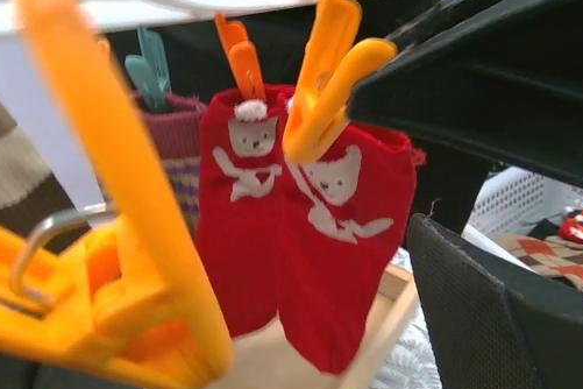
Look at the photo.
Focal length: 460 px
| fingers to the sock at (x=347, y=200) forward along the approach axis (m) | 0.059 |
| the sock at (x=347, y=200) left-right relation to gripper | right |
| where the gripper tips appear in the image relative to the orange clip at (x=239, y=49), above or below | below |
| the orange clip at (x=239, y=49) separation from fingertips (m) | 0.127 |
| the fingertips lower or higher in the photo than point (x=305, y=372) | higher |
